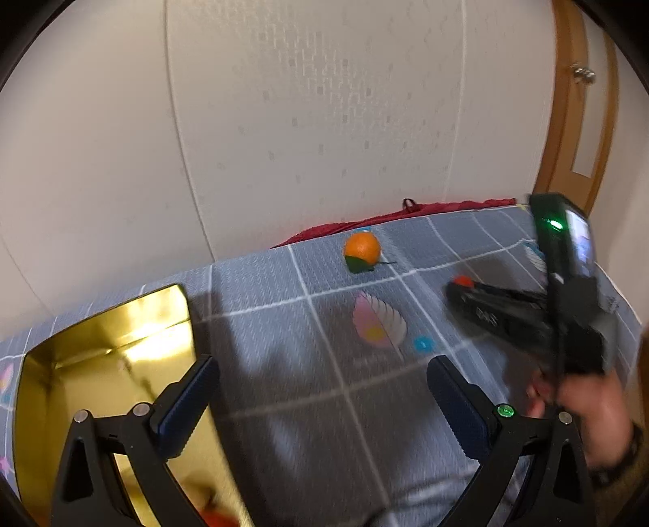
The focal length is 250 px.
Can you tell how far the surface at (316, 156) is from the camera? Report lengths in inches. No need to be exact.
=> 11 inches.
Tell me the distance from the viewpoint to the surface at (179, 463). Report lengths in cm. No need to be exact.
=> 13 centimeters.
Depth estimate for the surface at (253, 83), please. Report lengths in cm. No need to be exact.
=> 20 centimeters.
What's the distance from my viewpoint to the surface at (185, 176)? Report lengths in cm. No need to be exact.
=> 25 centimeters.
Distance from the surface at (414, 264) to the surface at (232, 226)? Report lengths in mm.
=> 241 millimeters.
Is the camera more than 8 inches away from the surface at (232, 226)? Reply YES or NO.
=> YES.
